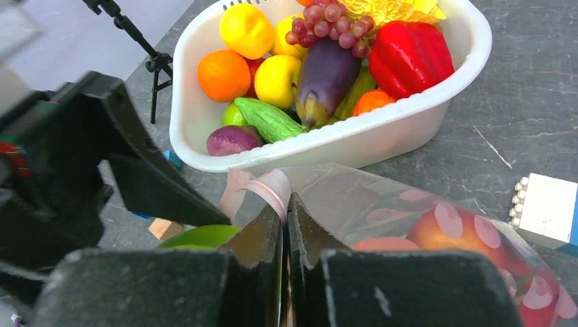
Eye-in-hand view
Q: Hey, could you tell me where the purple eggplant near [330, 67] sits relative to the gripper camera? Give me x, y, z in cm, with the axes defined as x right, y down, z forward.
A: [5.0, -11.3, 34.5]
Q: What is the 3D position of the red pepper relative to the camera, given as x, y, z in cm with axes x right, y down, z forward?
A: [11.8, -10.3, 28.2]
